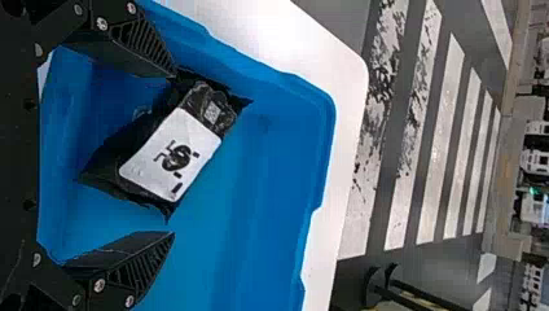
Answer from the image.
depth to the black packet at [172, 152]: 22.1 cm
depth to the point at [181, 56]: 22.2 cm
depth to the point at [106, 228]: 23.6 cm
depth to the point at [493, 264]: 606.2 cm
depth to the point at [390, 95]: 213.4 cm
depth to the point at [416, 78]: 242.7 cm
